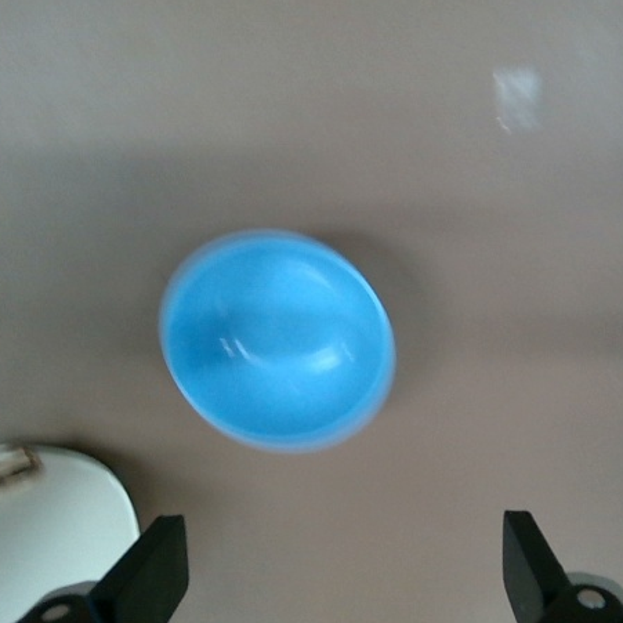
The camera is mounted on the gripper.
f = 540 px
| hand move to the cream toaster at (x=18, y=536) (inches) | left by 8 / down by 3 / forward by 6 |
